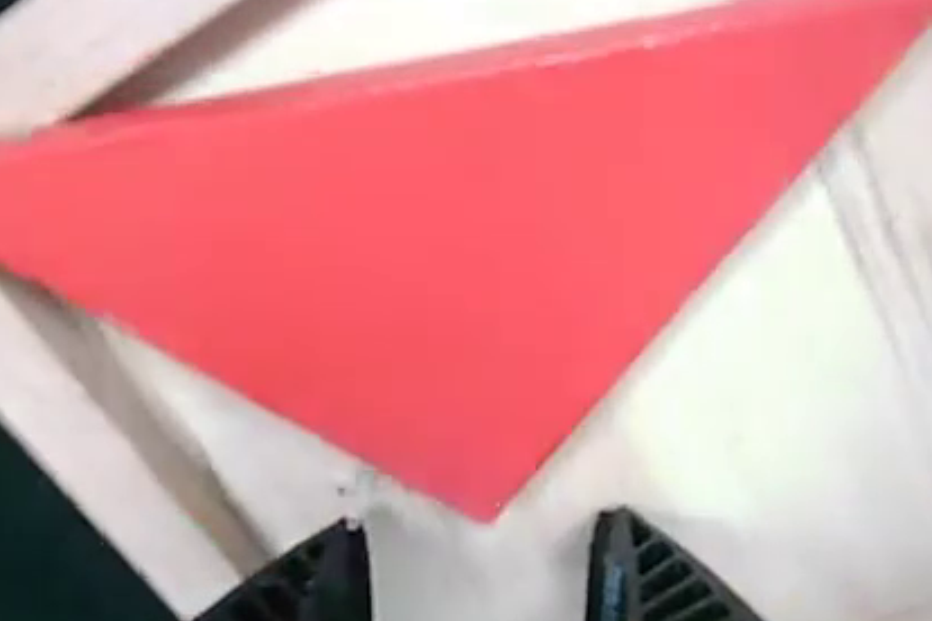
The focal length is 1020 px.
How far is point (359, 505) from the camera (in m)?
0.125
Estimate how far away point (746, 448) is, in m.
0.122
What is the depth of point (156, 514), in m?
0.122
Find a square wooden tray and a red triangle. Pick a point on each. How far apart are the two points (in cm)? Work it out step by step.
Square wooden tray: pixel (906, 421), depth ≈ 11.9 cm
Red triangle: pixel (426, 255), depth ≈ 10.8 cm
Gap in the image plane ≈ 5.8 cm
Depth gap = 11.9 - 10.8 = 1.1 cm
Distance = sqrt(gap in the image plane^2 + depth gap^2) = sqrt(5.8^2 + 1.1^2) = 5.9 cm
